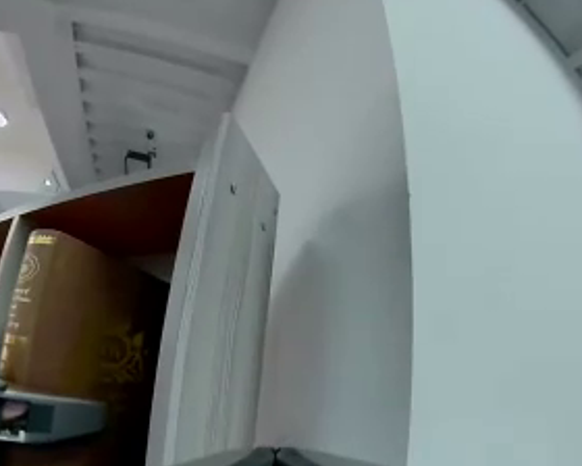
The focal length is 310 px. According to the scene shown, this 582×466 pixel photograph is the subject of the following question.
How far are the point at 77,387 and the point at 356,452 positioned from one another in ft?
0.710

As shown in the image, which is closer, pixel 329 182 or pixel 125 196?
pixel 125 196

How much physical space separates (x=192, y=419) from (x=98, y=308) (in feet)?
0.433

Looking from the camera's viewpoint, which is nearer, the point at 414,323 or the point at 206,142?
the point at 414,323

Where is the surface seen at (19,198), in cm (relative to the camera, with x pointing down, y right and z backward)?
(-80.0, -464.5, -445.6)

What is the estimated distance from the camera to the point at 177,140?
8.339 ft

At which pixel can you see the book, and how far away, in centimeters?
(65, 338), 19.5 centimeters

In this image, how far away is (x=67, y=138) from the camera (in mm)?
2255

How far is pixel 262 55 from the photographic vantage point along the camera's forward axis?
1.311 metres

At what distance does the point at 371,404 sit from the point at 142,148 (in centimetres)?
293.2

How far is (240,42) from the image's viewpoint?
1.583 meters

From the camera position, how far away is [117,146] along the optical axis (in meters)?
2.598

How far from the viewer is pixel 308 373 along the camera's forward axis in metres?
0.271

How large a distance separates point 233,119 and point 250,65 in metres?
1.679

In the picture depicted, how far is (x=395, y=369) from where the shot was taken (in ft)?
0.594

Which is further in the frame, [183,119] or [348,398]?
[183,119]

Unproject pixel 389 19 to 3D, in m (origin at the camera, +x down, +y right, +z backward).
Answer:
(-0.247, 0.111, -0.331)

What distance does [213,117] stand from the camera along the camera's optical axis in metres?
2.314
